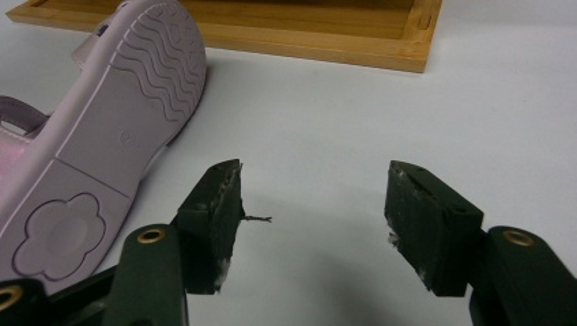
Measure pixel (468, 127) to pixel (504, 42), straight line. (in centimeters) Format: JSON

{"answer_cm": 8.2}

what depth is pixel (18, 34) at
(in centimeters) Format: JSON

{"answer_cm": 32.6}

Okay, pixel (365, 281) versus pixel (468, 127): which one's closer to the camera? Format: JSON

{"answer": "pixel (365, 281)"}

